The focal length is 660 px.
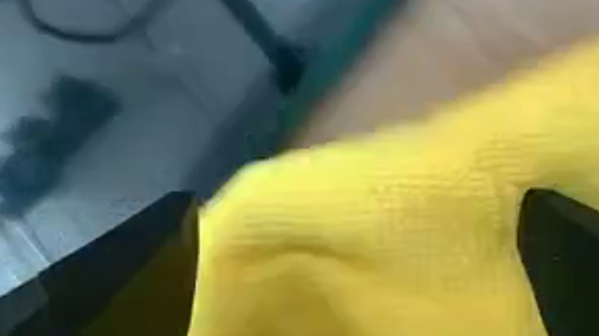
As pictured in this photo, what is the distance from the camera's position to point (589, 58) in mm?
110

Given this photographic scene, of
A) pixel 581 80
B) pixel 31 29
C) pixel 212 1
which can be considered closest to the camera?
pixel 581 80

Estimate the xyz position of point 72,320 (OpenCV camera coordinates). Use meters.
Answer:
(-0.022, 0.015, 0.065)

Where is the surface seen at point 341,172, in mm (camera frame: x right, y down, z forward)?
(8, 1, 121)

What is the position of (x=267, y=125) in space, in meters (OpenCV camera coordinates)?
(-0.007, -0.009, 0.145)

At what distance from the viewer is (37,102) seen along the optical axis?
17.0 centimetres

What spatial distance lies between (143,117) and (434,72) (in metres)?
0.070

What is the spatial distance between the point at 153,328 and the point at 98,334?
1.7 cm

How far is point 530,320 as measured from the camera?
0.384ft

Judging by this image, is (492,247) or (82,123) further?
(82,123)

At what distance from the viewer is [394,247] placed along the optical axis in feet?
0.393

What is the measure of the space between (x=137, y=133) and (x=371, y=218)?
0.067 metres

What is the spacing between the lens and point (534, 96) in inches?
4.37

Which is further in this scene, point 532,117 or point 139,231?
point 532,117

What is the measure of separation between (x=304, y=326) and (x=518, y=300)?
0.040m

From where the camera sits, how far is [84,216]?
0.169 meters

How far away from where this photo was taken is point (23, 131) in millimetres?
174

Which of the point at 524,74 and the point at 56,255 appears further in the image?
the point at 56,255

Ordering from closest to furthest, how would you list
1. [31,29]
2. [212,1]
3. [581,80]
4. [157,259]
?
[157,259] → [581,80] → [212,1] → [31,29]

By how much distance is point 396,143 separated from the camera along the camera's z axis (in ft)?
0.395

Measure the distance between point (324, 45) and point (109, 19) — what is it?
0.056 metres

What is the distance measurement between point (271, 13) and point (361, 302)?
0.062 m

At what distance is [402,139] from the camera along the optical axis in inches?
4.73
